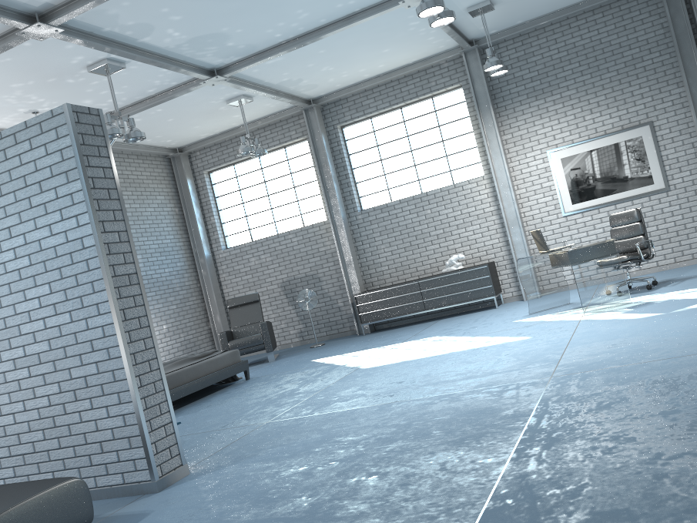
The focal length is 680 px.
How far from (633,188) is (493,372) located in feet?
18.3

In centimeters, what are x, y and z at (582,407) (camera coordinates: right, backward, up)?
(130, -379, -81)

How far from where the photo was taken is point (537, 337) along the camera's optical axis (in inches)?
259

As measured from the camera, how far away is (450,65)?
1065 centimetres

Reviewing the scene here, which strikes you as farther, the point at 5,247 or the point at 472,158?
the point at 472,158

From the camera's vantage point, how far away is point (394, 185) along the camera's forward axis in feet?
37.3

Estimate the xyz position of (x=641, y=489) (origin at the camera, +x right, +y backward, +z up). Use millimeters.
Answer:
(1087, -2528, -846)

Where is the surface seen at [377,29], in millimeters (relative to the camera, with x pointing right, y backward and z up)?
(378, -8777, 2992)

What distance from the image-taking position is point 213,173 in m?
12.8

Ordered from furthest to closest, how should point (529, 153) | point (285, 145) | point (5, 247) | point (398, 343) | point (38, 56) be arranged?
point (285, 145)
point (529, 153)
point (398, 343)
point (38, 56)
point (5, 247)

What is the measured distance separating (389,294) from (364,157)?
2.43m

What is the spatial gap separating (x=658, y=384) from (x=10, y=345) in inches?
163

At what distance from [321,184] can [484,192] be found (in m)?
2.69

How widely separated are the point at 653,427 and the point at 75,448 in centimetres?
351

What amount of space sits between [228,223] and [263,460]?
8.72 metres

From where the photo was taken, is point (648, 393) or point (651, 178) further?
point (651, 178)

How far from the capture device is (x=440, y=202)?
1089cm

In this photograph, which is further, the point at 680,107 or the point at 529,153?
the point at 529,153

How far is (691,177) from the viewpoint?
9441mm

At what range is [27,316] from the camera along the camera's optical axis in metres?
4.59

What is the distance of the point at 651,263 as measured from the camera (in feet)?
31.9

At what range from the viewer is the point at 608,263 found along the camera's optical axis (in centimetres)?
730

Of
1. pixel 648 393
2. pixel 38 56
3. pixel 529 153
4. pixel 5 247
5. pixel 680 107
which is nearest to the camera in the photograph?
pixel 648 393
